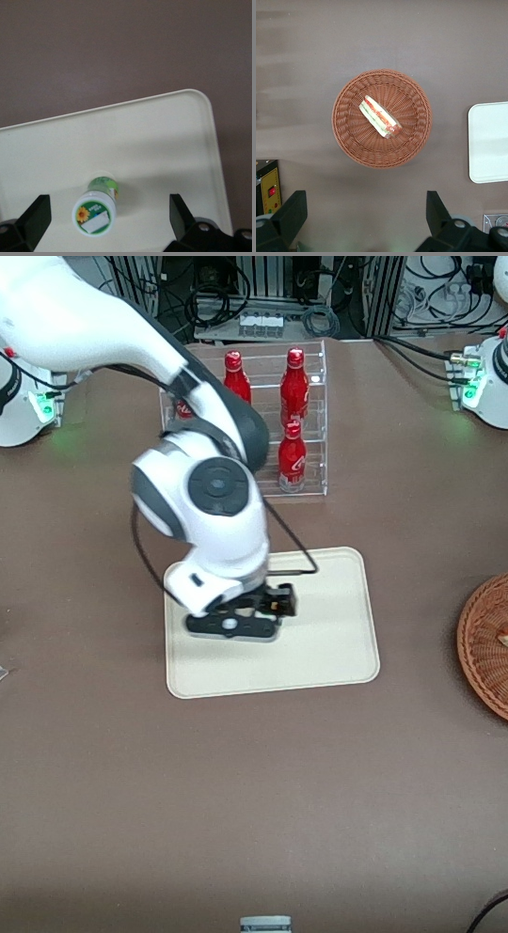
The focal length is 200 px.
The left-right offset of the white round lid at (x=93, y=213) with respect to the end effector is 2.9 cm left.
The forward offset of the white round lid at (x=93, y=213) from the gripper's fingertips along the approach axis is 9.1 cm.
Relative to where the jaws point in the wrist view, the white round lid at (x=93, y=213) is 6.9 cm down.
